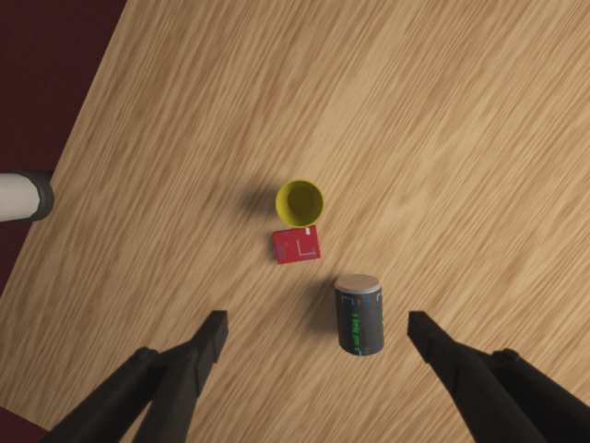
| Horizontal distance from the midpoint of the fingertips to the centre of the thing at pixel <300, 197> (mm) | 33 |
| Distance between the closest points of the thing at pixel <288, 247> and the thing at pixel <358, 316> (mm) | 44 |
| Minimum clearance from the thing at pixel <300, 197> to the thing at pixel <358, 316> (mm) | 109 |
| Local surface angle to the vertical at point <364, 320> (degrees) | 88 |
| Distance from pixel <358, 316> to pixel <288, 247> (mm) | 152 |
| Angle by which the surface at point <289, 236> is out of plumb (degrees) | 90 |
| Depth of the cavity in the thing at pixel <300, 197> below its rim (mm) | 60 |
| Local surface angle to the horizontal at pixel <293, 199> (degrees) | 0 |
